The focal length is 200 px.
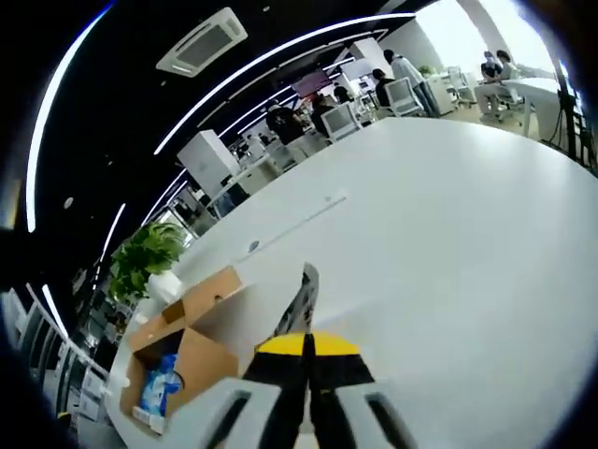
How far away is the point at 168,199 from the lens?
512.0 cm

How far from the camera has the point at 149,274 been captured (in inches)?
20.16

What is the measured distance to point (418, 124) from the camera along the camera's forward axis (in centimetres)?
50.3

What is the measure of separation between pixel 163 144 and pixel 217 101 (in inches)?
68.57

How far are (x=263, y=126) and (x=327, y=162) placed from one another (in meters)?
6.060

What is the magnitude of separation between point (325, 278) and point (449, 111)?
4108 millimetres

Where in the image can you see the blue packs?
[157,388]

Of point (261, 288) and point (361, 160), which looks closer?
point (261, 288)

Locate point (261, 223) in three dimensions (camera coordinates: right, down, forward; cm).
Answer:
(-14.2, -5.4, 58.9)

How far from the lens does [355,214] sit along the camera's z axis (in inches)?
13.15

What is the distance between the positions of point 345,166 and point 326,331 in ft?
1.564

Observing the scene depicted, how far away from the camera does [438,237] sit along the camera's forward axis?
0.649 feet

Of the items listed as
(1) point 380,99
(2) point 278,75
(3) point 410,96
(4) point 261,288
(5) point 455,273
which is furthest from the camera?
(2) point 278,75

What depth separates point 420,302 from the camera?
161 millimetres

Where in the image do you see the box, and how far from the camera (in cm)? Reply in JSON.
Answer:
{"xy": [192, 351], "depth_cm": 16.9}

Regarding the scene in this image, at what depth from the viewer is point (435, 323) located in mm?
136

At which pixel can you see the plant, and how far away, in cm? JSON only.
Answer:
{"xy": [145, 257], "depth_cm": 50.3}

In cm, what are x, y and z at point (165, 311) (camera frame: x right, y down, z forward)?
(-37.4, 18.6, 39.7)

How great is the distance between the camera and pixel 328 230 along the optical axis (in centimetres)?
34.7

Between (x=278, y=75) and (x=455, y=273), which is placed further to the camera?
(x=278, y=75)
